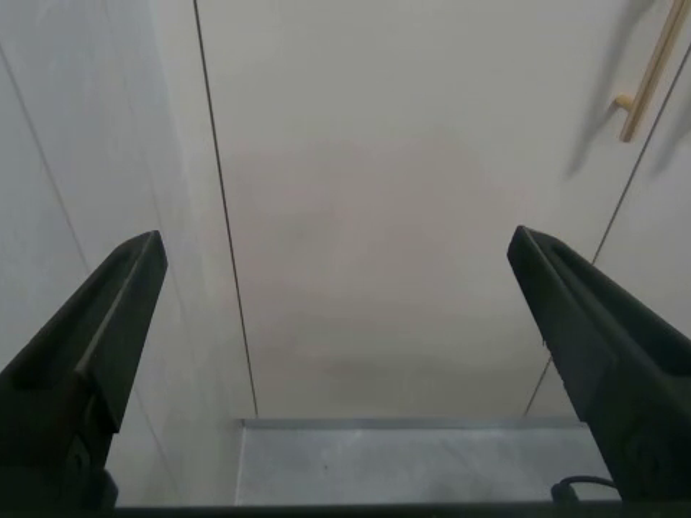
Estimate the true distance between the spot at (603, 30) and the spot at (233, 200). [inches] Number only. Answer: 12.9
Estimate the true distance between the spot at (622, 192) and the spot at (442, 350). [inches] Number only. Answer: 10.5
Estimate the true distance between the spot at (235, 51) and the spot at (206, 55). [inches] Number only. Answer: 0.9
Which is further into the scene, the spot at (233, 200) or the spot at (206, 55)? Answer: spot at (233, 200)
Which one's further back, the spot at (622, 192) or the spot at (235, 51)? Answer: spot at (622, 192)
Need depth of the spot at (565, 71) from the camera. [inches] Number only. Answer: 15.2
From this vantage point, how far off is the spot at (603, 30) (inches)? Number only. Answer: 14.6
